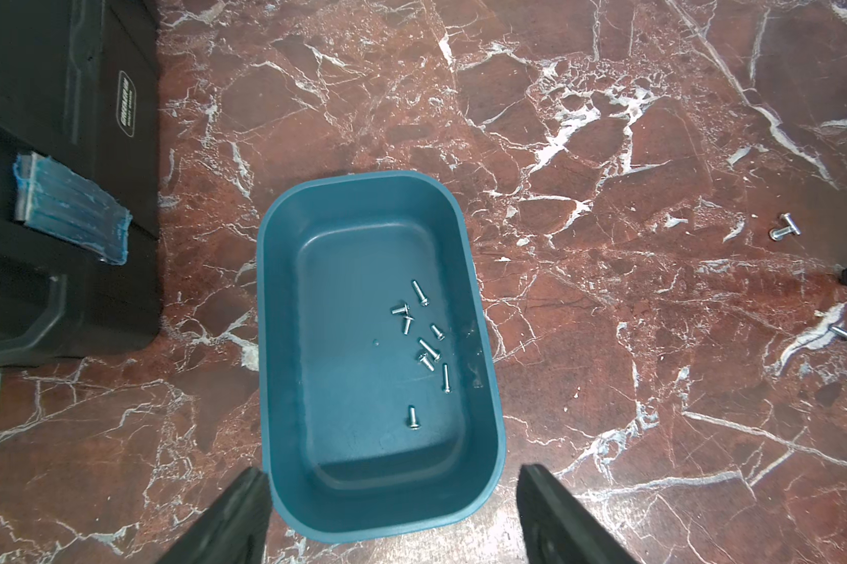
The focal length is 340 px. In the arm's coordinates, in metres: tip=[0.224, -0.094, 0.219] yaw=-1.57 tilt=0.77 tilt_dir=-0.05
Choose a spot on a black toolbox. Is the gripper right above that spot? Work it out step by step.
Black toolbox: pixel (31, 66)
Spot straight below the gripper: (381, 424)
Error right in the image ≈ -0.230 m
Error up in the image ≈ 0.211 m
Image right, in the arm's axes = (cos(yaw), sin(yaw)) = (cos(-1.57), sin(-1.57)) = (0.001, -1.000)
Image up, in the arm's axes = (-sin(yaw), cos(yaw)) = (1.000, 0.001)
Move = error right × image right + error up × image up = -0.230 × (0.001, -1.000) + 0.211 × (1.000, 0.001) = (0.211, 0.230) m
Goal = tip + move = (0.224, -0.094) + (0.211, 0.230) = (0.435, 0.136) m
Distance to move = √(0.211² + 0.230²) = 0.312 m
Lined up (within 0.02 m)? 0.312 ≥ 0.02, so no
